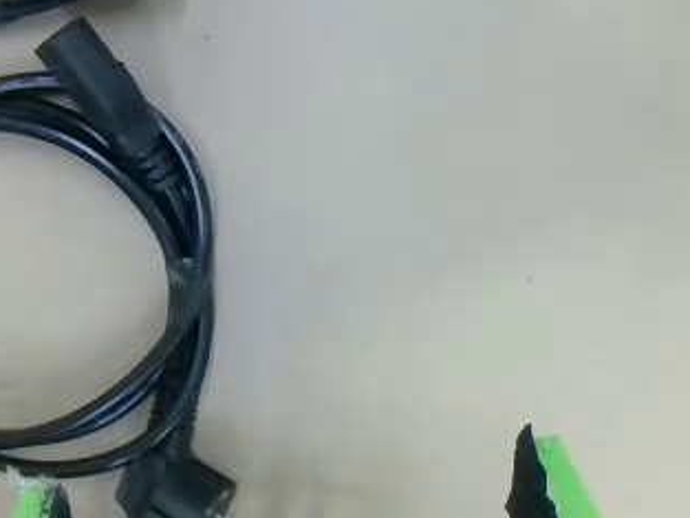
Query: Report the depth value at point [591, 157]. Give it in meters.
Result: 0.264 meters
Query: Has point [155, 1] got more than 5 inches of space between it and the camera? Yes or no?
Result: yes
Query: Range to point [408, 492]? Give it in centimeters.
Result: 29.2 centimeters
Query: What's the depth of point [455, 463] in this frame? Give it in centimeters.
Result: 28.9 centimeters
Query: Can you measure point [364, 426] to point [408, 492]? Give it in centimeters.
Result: 3.3 centimeters
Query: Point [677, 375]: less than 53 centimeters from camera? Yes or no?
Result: yes
